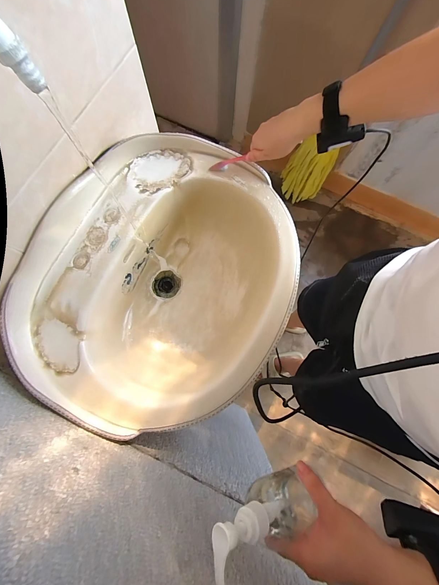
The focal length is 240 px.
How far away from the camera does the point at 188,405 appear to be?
40.7cm

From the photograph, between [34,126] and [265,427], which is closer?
[34,126]

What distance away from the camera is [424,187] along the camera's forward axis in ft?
3.619

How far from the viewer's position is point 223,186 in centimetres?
49.5

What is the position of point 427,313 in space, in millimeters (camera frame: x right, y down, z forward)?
(188, 18, 218)

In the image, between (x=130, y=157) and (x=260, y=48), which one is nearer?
(x=130, y=157)

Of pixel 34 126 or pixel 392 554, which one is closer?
pixel 392 554

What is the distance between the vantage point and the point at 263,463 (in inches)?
23.56

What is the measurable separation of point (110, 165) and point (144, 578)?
1.877 ft

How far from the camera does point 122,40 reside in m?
0.378

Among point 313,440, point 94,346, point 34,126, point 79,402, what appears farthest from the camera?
point 313,440

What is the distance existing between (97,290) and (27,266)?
0.117m

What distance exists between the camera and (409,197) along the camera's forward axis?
1.167m

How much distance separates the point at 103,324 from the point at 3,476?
0.254m

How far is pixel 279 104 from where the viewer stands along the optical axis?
1.132 meters

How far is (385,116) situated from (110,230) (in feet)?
1.509

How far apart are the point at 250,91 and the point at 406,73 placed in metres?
1.049

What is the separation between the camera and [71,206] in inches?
17.10

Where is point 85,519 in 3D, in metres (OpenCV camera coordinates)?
(-0.132, 0.223, 0.245)

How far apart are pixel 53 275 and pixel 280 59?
1.164 m

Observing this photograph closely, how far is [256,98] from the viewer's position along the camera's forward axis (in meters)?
1.098

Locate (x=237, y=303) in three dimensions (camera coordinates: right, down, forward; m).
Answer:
(0.038, 0.022, 0.531)

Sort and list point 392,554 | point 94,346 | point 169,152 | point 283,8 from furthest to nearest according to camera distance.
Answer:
point 283,8 > point 169,152 > point 94,346 > point 392,554
